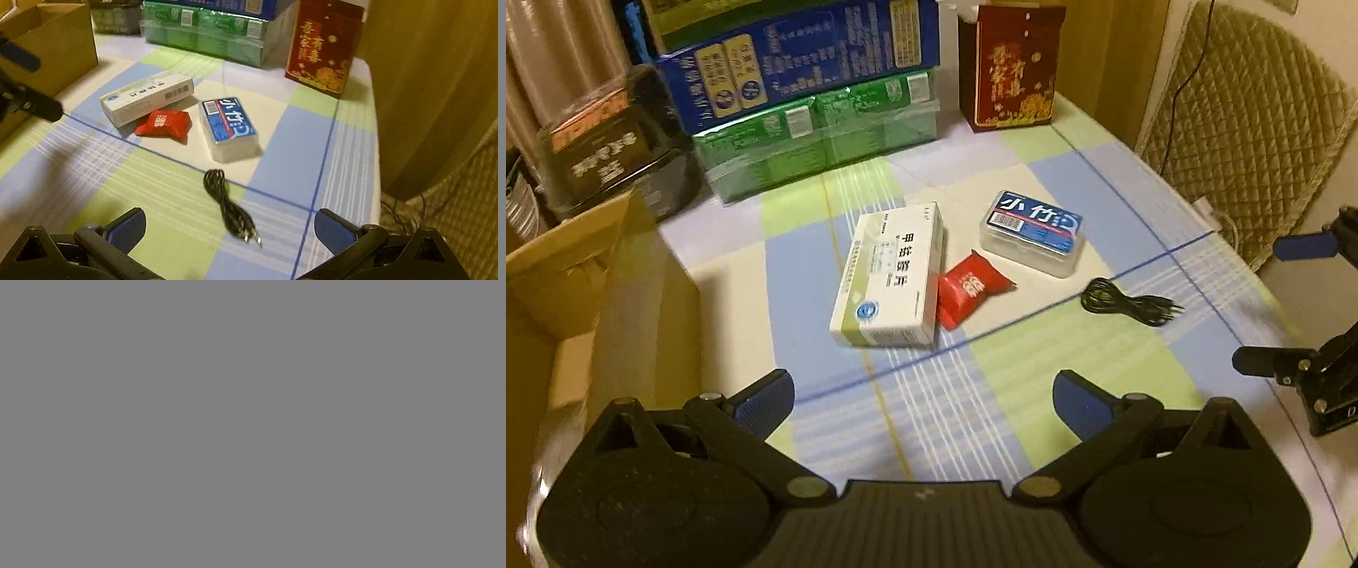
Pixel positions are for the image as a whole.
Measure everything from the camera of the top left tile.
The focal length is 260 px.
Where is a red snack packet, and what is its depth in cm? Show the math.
Position in the image: (164, 124)
Opposite edges: (145, 121), (190, 128)
Size in the image = √((190 − 145)² + (128 − 121)²) = 46 px
True size ≈ 5.9 cm
Distance from the camera = focal length × true size ÷ size in the image = 260 × 5.9 ÷ 46 = 33.3 cm
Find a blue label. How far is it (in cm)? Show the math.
Position in the image: (231, 127)
Opposite edges: (208, 121), (246, 115)
Size in the image = √((246 − 208)² + (121 − 115)²) = 38 px
True size ≈ 4.7 cm
Distance from the camera = focal length × true size ÷ size in the image = 260 × 4.7 ÷ 38 = 32.2 cm
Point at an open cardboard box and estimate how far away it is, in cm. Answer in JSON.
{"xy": [57, 47], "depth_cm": 33.5}
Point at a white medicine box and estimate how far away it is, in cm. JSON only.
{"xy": [148, 98], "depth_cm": 32.2}
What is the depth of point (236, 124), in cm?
30.4
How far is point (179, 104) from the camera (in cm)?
37.4
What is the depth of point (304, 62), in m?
0.403
